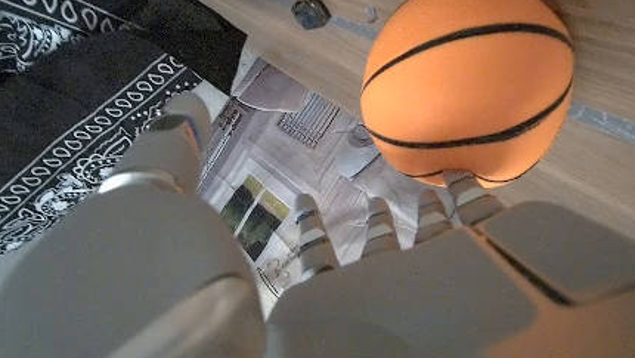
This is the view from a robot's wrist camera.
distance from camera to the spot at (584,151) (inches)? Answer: About 9.6 inches.
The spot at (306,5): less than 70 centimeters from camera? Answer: Yes.
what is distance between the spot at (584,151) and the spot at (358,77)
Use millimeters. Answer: About 286 millimeters.
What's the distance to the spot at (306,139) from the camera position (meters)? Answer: About 0.713 meters.
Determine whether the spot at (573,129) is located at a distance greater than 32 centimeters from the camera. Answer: No.
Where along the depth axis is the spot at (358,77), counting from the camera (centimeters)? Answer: About 46.2 centimeters.
